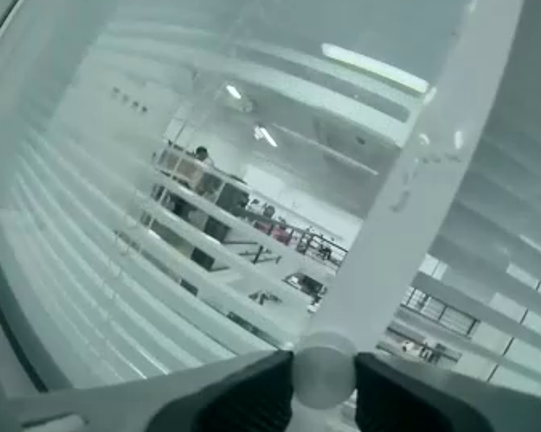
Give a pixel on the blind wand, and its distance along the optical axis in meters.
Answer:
(323, 371), 0.095 meters

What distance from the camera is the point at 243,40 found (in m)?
0.17

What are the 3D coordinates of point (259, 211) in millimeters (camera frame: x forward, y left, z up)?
(146, 7, 3)

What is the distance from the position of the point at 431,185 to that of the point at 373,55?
0.10 m

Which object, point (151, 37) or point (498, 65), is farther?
point (151, 37)

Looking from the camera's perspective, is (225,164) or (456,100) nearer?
(456,100)

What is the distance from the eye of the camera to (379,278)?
101 millimetres

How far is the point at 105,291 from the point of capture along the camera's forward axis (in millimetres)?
179

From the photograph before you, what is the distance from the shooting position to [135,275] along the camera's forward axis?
171 mm

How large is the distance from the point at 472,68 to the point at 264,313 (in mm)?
187

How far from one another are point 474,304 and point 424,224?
0.06 meters

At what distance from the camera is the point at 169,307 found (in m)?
0.16

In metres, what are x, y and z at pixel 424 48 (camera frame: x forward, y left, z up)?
(0.119, -0.093, 0.111)

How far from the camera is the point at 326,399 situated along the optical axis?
9.7 cm

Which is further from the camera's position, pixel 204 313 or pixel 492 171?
pixel 204 313

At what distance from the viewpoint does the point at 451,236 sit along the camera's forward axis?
10.9 cm

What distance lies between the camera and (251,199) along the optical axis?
150 mm

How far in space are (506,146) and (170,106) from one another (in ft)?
0.78
